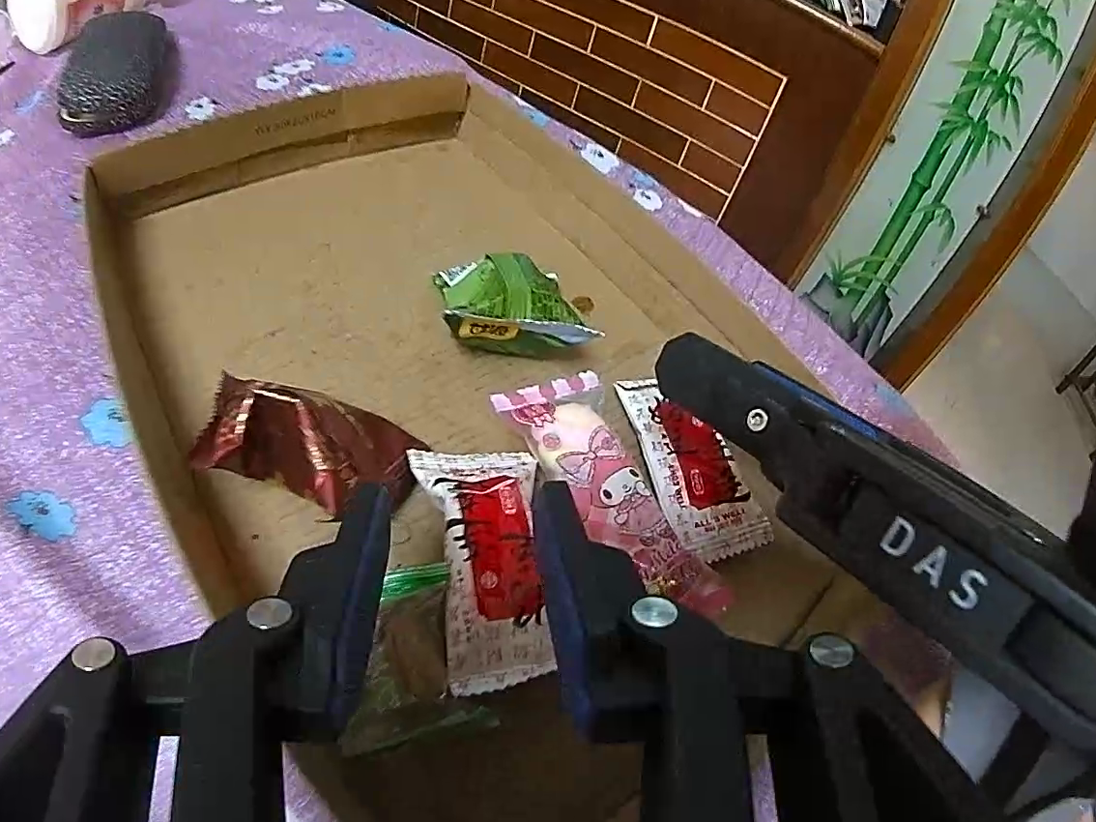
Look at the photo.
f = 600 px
Comparing the green snack packet near x=505, y=306 and the cardboard tray, the more distant object is the cardboard tray.
The green snack packet near x=505, y=306 is approximately 1.6 in in width.
The photo places the white-and-red snack packet near x=705, y=497 at a depth of 7.3 in.
